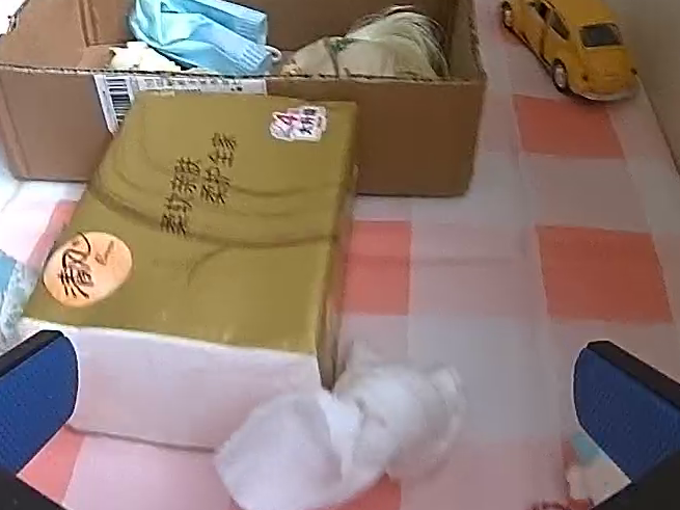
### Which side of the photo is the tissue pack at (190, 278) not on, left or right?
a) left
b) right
b

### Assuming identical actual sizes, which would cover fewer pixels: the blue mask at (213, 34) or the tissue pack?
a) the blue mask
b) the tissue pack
a

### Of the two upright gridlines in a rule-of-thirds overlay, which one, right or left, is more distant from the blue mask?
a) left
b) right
b

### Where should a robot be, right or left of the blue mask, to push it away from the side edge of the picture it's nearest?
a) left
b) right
a

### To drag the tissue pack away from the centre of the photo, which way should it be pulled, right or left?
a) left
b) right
a

